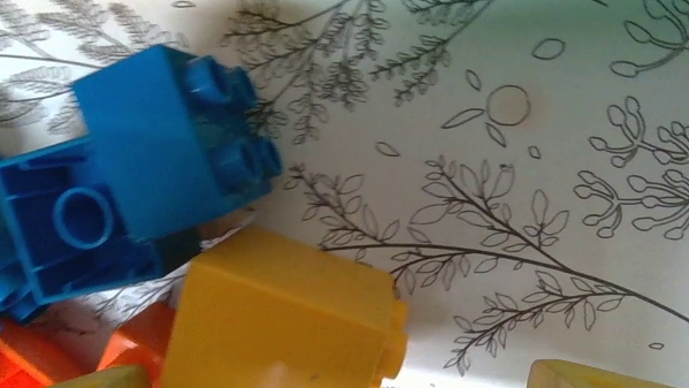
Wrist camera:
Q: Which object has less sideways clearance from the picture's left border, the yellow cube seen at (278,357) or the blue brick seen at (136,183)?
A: the blue brick
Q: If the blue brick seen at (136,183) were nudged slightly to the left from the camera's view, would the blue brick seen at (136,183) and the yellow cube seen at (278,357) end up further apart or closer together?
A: further apart
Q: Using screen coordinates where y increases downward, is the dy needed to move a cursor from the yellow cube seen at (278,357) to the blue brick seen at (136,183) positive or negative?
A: negative
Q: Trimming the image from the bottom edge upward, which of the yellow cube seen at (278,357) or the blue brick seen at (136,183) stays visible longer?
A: the blue brick
